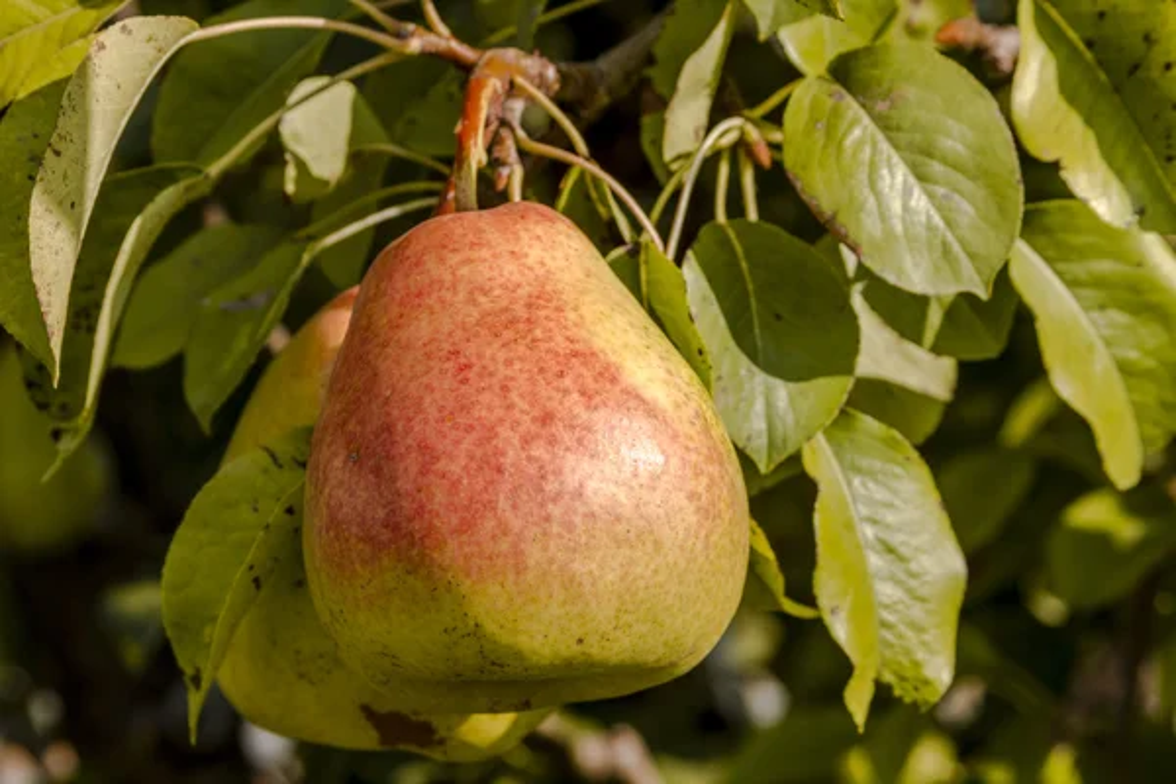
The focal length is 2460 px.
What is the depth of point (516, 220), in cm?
45.8
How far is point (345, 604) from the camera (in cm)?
42.7
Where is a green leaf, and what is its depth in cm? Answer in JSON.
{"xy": [89, 153], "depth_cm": 43.5}
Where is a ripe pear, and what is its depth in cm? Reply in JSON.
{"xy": [516, 477], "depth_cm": 41.3}
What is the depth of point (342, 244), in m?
0.54
